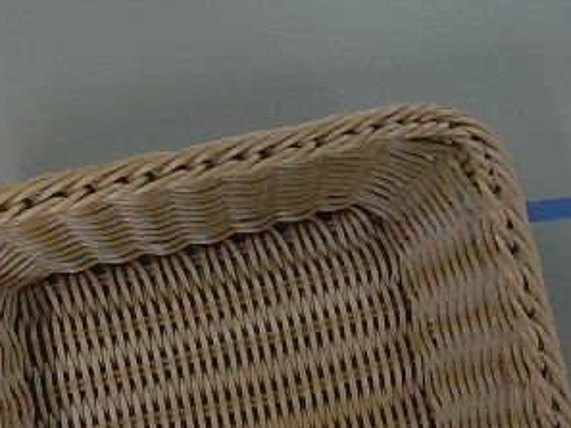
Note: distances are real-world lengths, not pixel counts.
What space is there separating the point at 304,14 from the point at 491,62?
9.3 cm

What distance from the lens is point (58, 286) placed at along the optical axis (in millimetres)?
384

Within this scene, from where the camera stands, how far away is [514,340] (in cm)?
36.1

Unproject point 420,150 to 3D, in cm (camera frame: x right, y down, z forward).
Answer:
(5.4, -2.6, 37.0)

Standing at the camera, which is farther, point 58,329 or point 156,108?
point 156,108

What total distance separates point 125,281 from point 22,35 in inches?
5.02

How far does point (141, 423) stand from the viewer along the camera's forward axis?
384mm

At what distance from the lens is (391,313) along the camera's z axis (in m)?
0.403

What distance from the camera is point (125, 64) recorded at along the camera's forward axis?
41.6 cm

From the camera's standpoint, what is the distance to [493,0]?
448 millimetres

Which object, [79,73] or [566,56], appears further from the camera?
[566,56]

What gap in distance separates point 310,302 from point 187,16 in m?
0.148

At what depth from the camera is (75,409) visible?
379mm

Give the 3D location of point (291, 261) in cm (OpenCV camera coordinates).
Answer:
(0.2, 2.1, 40.0)

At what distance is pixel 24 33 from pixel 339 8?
0.152 m

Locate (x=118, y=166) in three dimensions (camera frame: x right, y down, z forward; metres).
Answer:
(-0.065, -0.019, 0.342)

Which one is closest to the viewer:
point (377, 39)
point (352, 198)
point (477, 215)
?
point (477, 215)

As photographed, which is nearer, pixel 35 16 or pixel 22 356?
pixel 22 356

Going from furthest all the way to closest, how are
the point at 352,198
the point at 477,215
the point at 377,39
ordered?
1. the point at 377,39
2. the point at 352,198
3. the point at 477,215

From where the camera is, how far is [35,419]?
14.93 inches

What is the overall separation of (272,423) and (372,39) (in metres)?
0.187

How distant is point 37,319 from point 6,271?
3.0 cm

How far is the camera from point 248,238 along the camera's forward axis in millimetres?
401
